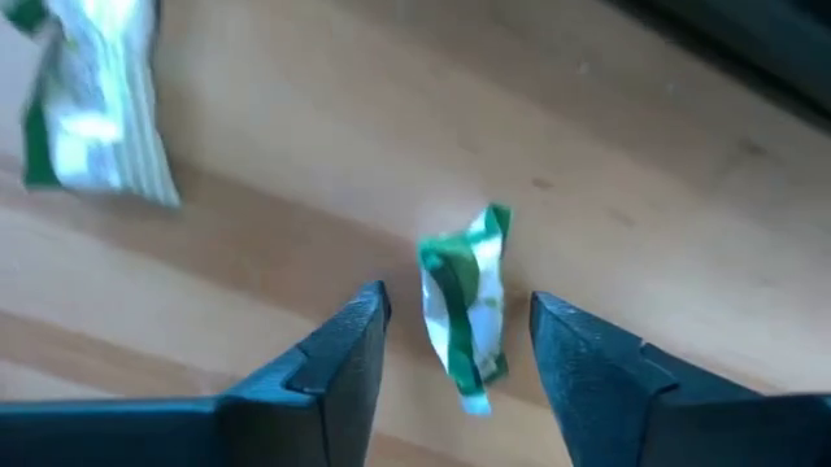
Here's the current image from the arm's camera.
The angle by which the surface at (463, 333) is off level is 9 degrees.
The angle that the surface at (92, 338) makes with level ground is 0 degrees.
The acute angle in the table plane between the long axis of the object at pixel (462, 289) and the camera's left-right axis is 87 degrees.
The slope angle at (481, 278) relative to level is 14 degrees.
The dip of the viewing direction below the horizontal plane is 68 degrees.
